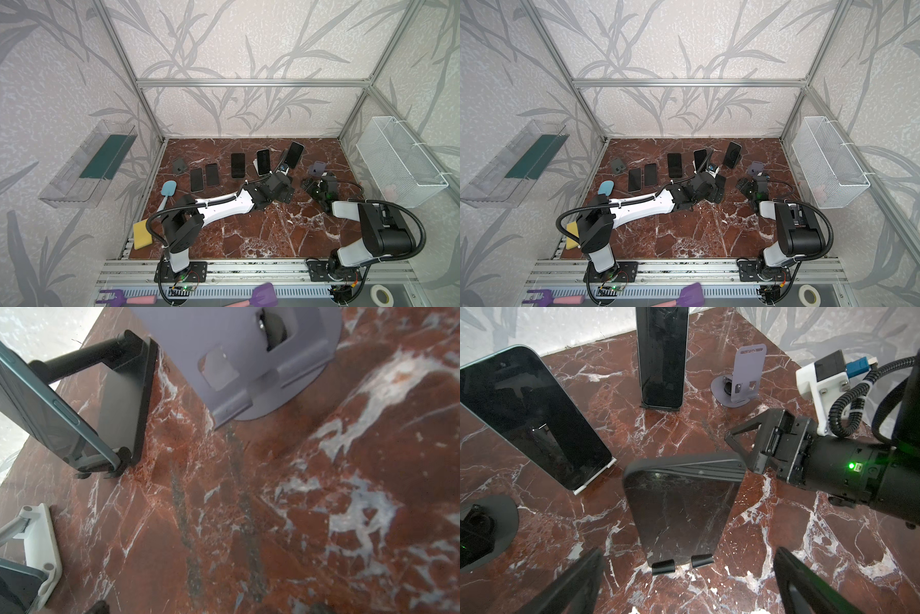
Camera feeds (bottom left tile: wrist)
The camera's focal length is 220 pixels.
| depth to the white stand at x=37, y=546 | 26.6 cm |
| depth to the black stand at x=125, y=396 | 21.2 cm |
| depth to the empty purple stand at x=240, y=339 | 9.3 cm |
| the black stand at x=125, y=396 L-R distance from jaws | 7.5 cm to the left |
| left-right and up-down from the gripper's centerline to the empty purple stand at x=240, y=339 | 1.6 cm to the right; 9.7 cm up |
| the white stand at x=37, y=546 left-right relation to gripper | Left |
